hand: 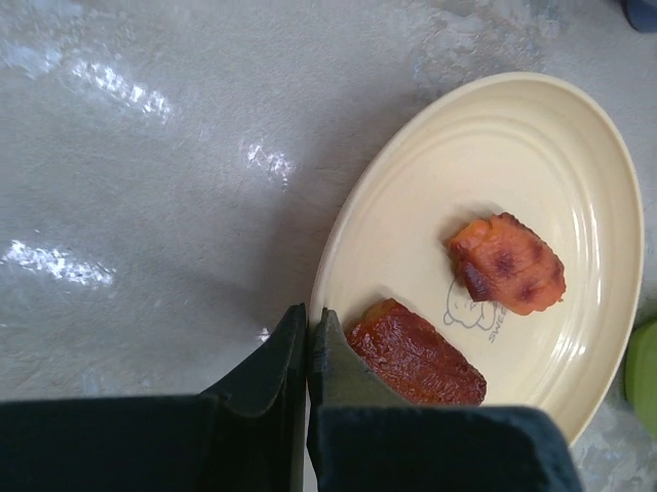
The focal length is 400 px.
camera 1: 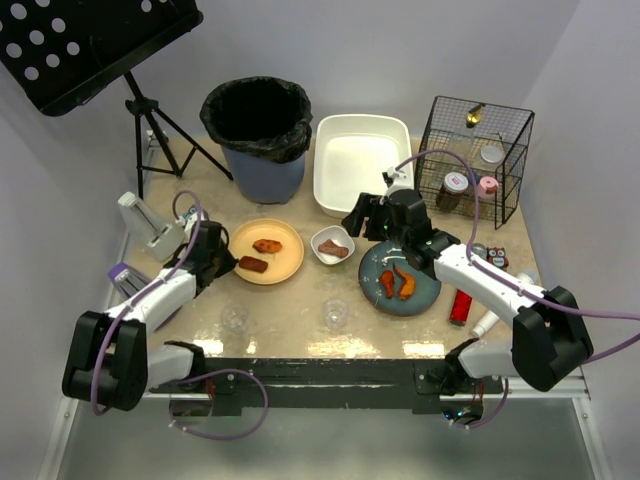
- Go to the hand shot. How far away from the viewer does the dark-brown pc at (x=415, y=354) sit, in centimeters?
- 15.8 centimeters
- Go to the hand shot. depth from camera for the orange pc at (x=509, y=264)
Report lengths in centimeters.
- 17.4 centimeters
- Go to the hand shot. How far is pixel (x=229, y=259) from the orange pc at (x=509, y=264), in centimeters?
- 11.9 centimeters
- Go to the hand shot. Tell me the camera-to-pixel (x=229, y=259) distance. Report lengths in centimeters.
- 16.3 centimeters
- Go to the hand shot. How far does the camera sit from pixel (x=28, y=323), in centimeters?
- 14.3 centimeters
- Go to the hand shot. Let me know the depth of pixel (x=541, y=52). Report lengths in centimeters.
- 19.6 centimeters
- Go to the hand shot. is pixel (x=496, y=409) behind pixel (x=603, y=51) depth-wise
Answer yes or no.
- no
